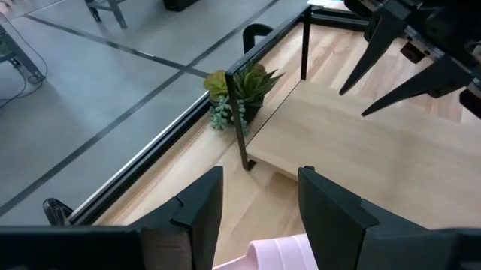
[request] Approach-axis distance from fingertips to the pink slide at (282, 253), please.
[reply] 95 millimetres
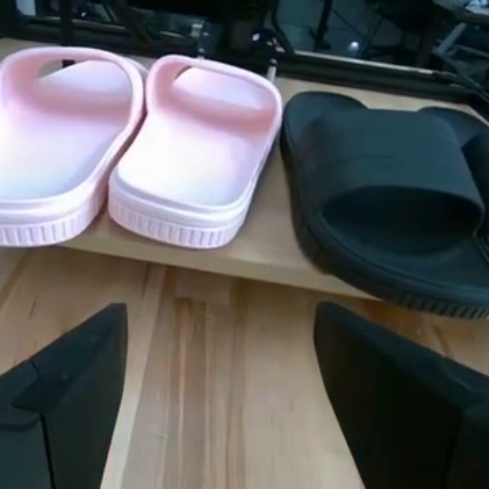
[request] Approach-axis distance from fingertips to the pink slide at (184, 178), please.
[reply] 153 millimetres
